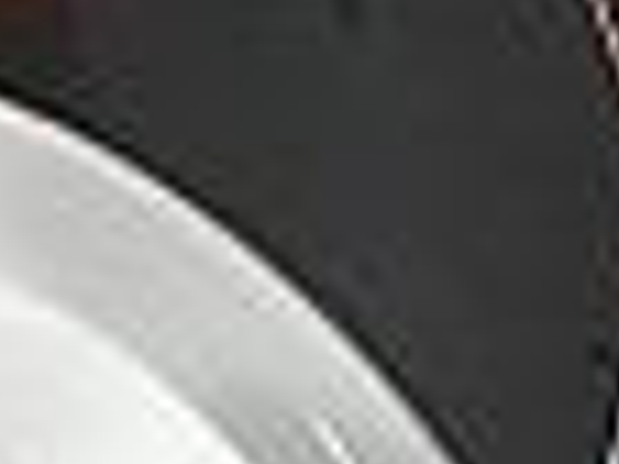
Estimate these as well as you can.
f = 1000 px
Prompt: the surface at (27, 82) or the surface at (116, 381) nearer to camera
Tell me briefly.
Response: The surface at (116, 381), I think.

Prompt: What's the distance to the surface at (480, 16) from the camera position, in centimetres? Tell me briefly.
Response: Roughly 42.3 centimeters.

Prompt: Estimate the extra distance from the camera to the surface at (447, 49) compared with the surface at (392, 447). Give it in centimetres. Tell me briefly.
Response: My estimate is 30.5 centimeters.

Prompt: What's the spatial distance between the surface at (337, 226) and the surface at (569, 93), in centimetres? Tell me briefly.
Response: Close to 10.7 centimeters.

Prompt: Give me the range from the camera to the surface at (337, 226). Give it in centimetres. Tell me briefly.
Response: 42.5 centimeters or so.

